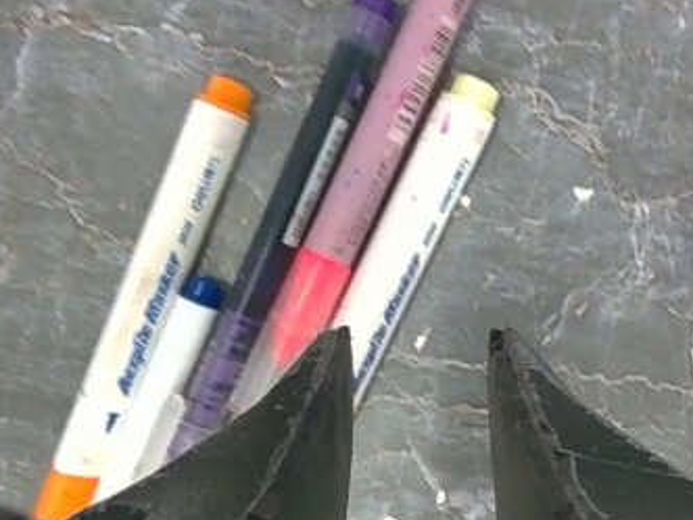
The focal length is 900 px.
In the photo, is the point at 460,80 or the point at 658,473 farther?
the point at 460,80

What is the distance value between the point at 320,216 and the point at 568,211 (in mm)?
55

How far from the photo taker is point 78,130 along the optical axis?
213 millimetres

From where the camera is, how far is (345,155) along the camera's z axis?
0.20 m

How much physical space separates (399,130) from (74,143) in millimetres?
77

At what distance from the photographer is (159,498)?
0.267 ft

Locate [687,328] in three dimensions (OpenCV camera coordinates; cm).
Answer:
(7.5, 1.5, 19.2)

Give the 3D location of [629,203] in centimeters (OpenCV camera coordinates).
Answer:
(6.2, -1.2, 19.4)

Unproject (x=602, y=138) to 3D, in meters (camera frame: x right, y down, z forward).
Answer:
(0.057, -0.027, 0.195)

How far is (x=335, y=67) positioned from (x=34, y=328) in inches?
3.61

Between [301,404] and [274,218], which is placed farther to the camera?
[274,218]

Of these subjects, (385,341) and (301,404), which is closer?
(301,404)

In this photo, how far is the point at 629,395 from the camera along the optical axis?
7.63 inches

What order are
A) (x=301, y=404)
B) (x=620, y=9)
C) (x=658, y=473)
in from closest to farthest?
(x=658, y=473), (x=301, y=404), (x=620, y=9)

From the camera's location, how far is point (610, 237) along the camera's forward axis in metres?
0.19

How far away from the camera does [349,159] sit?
194 mm

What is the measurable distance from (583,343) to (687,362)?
0.02 metres

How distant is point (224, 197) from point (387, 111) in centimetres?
4.3

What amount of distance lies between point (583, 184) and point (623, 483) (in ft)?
0.40

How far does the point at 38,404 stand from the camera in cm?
21.4

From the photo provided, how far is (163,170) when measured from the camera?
8.28 inches

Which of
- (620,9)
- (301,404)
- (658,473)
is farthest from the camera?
(620,9)

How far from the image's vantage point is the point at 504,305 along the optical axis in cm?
19.8
